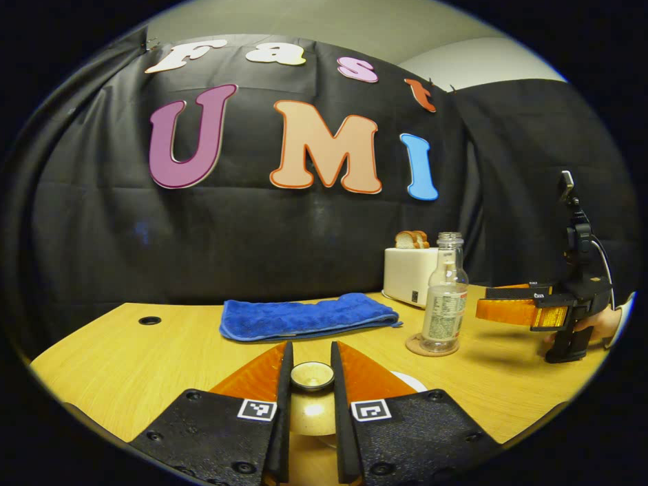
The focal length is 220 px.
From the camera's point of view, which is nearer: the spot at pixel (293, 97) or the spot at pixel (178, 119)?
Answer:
The spot at pixel (178, 119)
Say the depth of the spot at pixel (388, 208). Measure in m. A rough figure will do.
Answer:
0.68m
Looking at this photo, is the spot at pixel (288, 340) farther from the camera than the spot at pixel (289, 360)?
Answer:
Yes
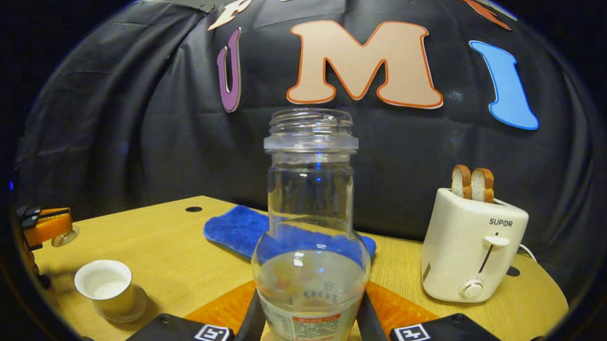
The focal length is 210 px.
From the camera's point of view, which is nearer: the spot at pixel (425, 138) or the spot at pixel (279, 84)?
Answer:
The spot at pixel (425, 138)
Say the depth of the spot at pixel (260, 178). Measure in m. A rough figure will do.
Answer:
0.58m
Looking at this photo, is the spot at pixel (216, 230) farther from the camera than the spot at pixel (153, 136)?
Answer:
No
